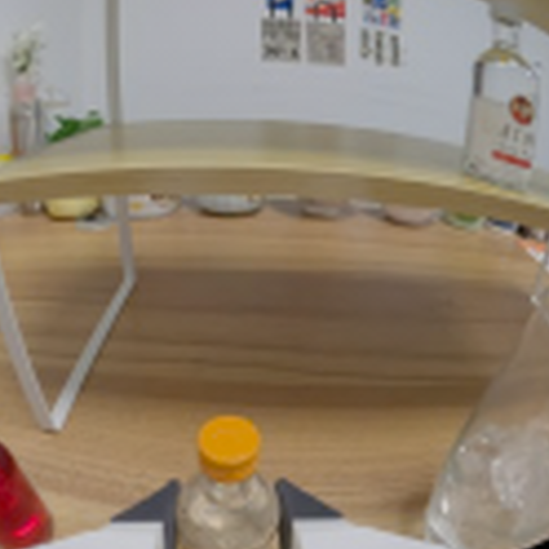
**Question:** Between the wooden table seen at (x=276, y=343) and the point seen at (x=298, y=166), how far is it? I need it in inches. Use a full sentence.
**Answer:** The Euclidean distance from the point seen at (x=298, y=166) to the wooden table seen at (x=276, y=343) measures 7.5 inches.

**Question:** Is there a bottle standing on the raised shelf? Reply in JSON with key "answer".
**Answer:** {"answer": "yes"}

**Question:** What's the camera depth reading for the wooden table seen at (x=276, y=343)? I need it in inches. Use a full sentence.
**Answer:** Seen from the camera, the wooden table seen at (x=276, y=343) lies at a depth of 11.9 inches.

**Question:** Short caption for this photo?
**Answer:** Gripper at a bottle near a raised shelf

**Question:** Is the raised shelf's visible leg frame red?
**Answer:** No, it's white.

